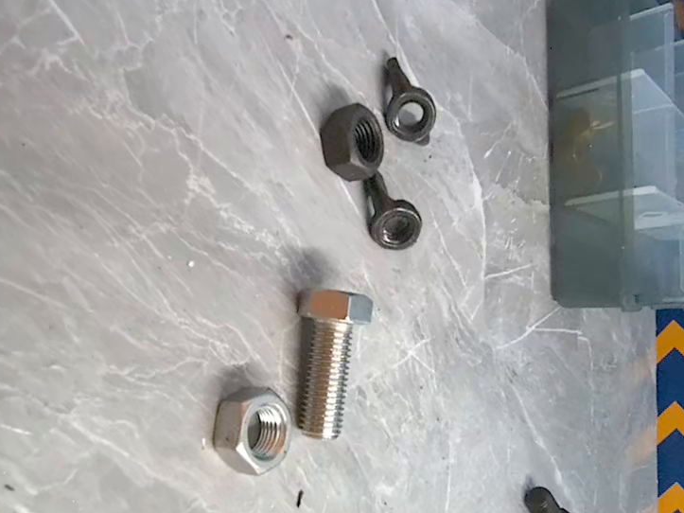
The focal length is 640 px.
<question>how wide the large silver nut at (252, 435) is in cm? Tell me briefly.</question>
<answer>Somewhere near 2.5 centimetres.</answer>
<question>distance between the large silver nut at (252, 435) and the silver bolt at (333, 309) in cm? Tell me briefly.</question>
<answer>Looks like 4.9 centimetres.</answer>
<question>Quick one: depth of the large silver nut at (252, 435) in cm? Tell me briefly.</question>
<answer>About 20.5 centimetres from the camera.</answer>
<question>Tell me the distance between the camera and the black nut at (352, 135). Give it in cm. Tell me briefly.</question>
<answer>It's 23.7 centimetres away.</answer>
